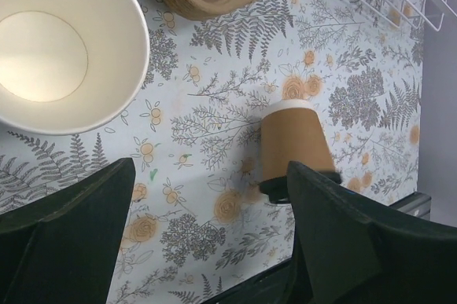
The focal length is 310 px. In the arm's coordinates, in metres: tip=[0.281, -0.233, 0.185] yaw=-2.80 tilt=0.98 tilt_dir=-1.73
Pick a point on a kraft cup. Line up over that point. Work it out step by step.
Kraft cup: pixel (292, 137)
Going straight down, the gripper lands at: (108, 139)
Offset right in the image ≈ 0.167 m
Offset up in the image ≈ 0.001 m
Image right, in the arm's axes = (cos(yaw), sin(yaw)) = (cos(-2.80), sin(-2.80)) = (-0.942, -0.335)
Image up, in the arm's axes = (-sin(yaw), cos(yaw)) = (0.335, -0.942)
Move = offset right × image right + offset up × image up = 0.167 × (-0.942, -0.335) + 0.001 × (0.335, -0.942) = (-0.157, -0.057) m
New position = tip + move = (0.281, -0.233) + (-0.157, -0.057) = (0.124, -0.290) m
Distance to move = √((-0.157)² + (-0.057)²) = 0.167 m
Lined up before the move (within 0.02 m)? 0.167 ≥ 0.02, so no
